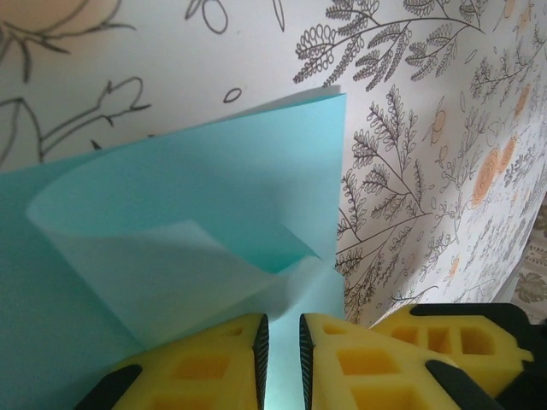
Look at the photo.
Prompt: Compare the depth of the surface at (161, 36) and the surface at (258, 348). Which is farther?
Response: The surface at (258, 348).

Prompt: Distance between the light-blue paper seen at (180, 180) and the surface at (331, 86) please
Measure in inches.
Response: 1.8 in.

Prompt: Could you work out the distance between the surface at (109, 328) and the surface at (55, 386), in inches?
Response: 0.5 in.

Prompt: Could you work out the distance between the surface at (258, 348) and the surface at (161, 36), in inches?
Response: 2.6 in.

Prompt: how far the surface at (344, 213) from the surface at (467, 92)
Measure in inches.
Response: 3.5 in.

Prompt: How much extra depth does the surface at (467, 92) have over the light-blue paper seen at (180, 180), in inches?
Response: 3.3 in.

